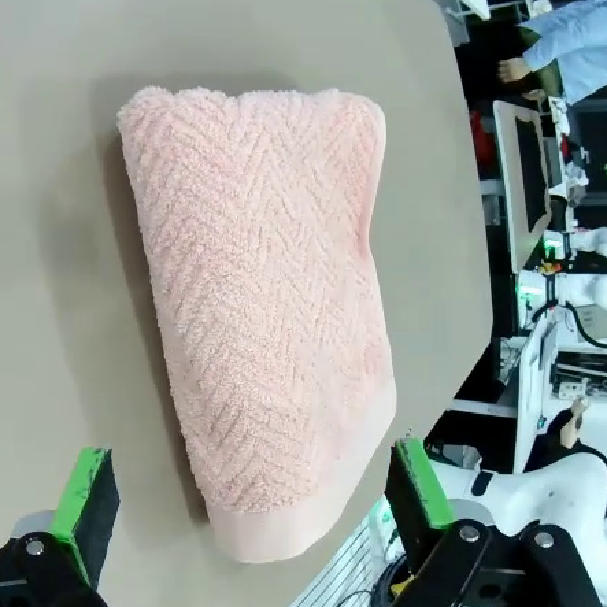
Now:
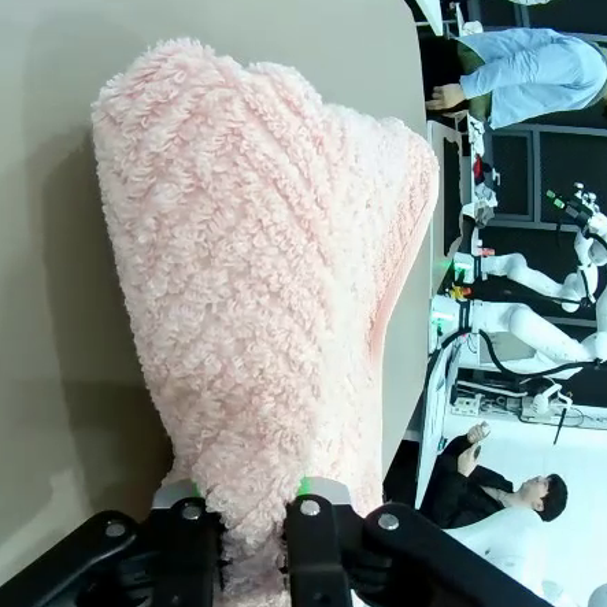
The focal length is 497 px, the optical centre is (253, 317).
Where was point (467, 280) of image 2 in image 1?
[558, 256]
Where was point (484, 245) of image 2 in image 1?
[580, 225]
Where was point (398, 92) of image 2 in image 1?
[420, 75]
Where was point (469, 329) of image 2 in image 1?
[555, 302]
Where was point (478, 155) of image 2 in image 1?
[564, 134]
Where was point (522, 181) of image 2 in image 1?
out of view
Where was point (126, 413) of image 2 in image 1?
hidden
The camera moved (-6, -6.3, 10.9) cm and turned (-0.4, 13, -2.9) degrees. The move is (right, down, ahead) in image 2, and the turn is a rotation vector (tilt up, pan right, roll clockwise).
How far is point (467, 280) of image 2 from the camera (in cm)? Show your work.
Same point in image 1: (558, 256)
Lens distortion: too large to triangulate
Depth by eye ~ 227.2 cm
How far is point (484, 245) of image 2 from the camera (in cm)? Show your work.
Same point in image 1: (580, 225)
Lens distortion: too large to triangulate
Depth by eye ~ 417.3 cm
